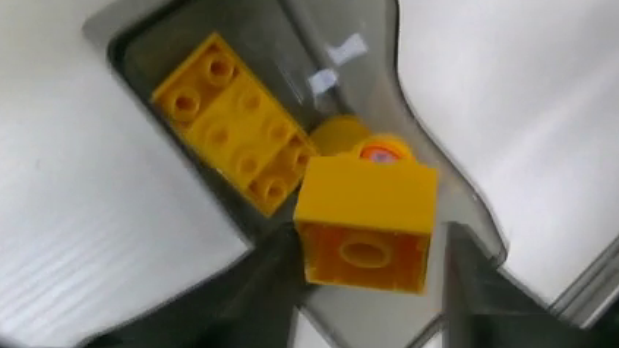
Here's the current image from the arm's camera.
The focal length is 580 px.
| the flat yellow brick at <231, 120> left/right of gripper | Left |
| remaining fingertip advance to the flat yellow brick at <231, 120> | 2.3 inches |
